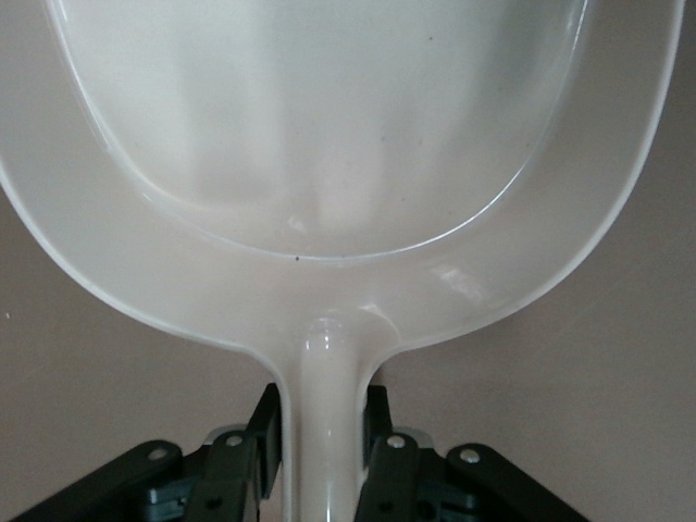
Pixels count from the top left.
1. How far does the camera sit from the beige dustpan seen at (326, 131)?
17 centimeters
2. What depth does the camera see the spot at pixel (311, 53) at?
16 centimeters
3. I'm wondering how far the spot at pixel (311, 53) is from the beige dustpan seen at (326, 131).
3 centimeters
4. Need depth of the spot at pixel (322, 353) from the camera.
15 centimeters
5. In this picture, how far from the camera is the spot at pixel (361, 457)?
14 centimeters
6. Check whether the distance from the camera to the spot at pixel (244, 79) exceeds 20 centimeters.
no
